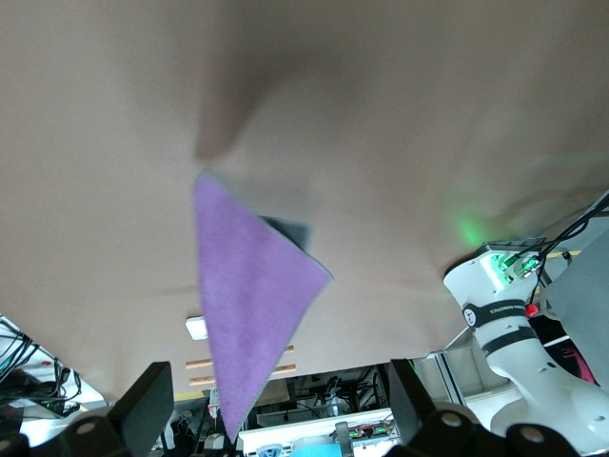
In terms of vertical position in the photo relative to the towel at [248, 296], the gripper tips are further down.
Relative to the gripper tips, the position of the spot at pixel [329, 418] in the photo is lower.
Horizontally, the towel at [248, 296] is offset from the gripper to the left.
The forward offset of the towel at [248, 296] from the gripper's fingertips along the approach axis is 22 centimetres.
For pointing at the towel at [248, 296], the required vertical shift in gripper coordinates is down.
